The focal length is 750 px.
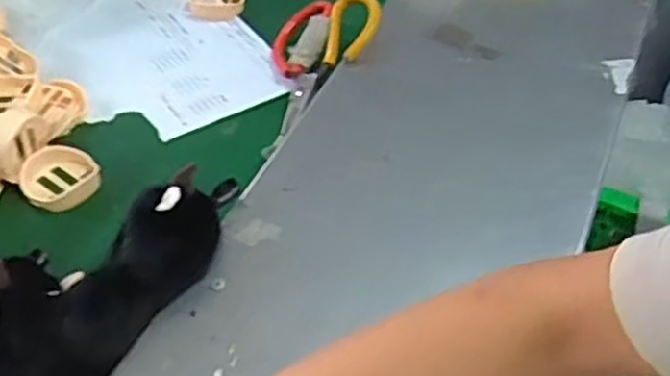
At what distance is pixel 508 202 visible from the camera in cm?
56.8

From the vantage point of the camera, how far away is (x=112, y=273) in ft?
1.536

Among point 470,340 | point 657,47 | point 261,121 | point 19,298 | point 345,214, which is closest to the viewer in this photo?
point 470,340

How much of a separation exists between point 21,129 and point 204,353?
0.799 ft

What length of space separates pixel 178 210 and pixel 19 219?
16.1 centimetres

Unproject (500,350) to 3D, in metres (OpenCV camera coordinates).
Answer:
(0.078, 0.077, 0.358)

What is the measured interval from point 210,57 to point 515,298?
1.433 feet

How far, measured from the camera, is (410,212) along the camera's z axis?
0.561 m

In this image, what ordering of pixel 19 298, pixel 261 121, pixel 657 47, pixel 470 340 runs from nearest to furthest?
pixel 470 340 < pixel 19 298 < pixel 261 121 < pixel 657 47

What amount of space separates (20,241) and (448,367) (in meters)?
0.355

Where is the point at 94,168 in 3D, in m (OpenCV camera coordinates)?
(-0.191, -0.015, 0.588)

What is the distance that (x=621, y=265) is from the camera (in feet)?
1.087

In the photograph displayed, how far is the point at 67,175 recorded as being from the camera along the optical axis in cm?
58.9

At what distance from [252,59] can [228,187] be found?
0.679 feet

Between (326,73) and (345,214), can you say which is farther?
(326,73)

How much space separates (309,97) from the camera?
63.0cm

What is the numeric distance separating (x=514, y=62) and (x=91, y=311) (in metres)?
0.420

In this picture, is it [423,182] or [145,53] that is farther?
[145,53]

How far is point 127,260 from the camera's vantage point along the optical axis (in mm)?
471

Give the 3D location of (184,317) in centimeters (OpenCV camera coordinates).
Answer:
(-9.6, 8.2, 47.5)

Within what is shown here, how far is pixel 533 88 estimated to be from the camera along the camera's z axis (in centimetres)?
63.6

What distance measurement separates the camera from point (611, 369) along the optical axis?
35.7 cm
